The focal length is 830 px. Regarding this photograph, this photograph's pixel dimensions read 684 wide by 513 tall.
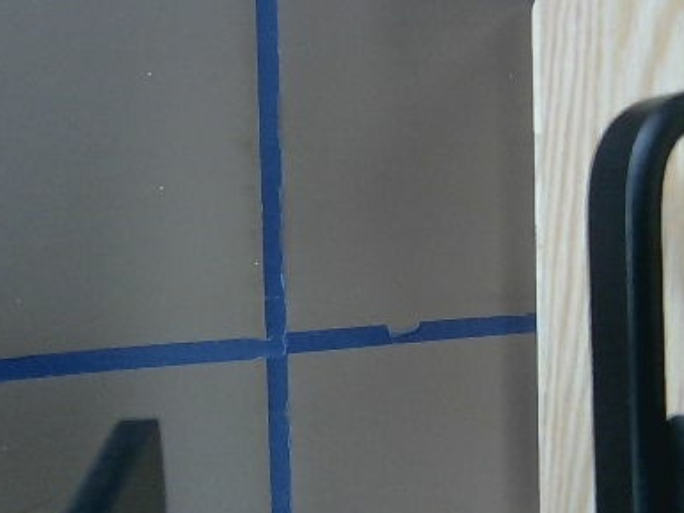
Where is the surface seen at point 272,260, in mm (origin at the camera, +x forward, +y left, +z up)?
(367, 31, -2)

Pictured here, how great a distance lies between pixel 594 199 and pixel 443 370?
0.832 feet

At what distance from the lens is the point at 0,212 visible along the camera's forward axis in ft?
1.10

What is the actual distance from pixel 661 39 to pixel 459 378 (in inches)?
8.53

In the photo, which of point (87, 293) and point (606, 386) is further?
point (87, 293)

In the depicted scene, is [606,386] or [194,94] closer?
[606,386]

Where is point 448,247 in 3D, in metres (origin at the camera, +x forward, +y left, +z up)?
(0.389, -0.050, 0.004)

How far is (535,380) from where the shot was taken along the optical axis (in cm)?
40.8

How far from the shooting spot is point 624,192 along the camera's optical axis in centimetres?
14.1

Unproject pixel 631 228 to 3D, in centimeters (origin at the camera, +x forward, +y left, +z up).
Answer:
(14.0, -4.9, 0.5)

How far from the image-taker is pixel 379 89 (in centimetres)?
37.3

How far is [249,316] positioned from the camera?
0.37 meters

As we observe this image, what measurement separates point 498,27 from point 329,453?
21.2cm

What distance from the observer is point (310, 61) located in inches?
14.29

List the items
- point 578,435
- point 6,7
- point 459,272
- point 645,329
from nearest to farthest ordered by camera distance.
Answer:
point 645,329 < point 578,435 < point 6,7 < point 459,272

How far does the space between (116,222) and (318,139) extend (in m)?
0.09

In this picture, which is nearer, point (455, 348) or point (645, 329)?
point (645, 329)

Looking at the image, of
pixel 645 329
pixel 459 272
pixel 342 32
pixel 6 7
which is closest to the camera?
pixel 645 329

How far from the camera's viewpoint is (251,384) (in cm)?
37.0

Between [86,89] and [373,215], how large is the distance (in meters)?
0.14

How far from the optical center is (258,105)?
1.178 ft

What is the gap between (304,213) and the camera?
0.37m

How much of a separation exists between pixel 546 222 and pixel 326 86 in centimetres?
12.8
